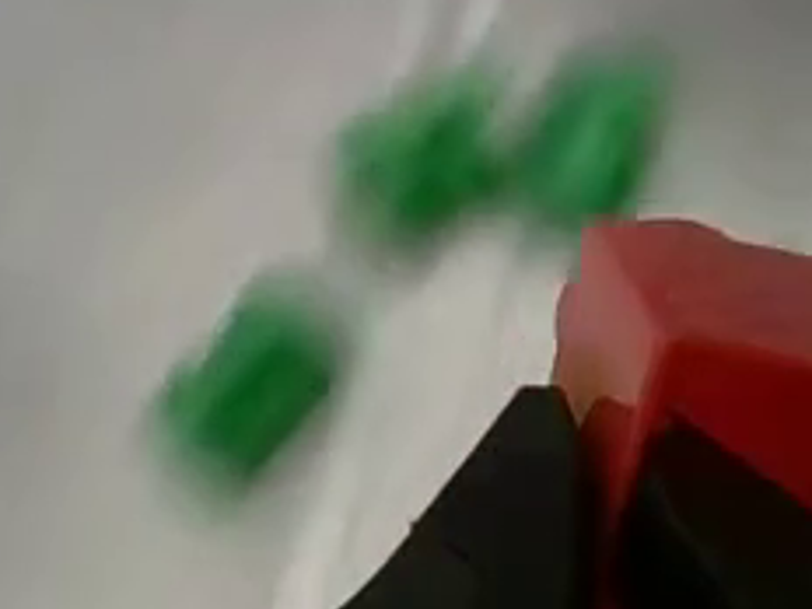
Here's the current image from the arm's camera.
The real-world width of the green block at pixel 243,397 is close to 6.0 cm.
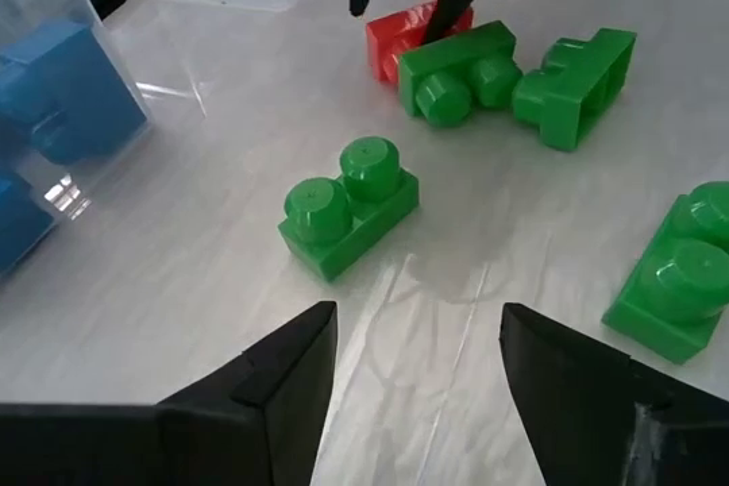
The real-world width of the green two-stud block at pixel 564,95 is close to 4.5 cm.
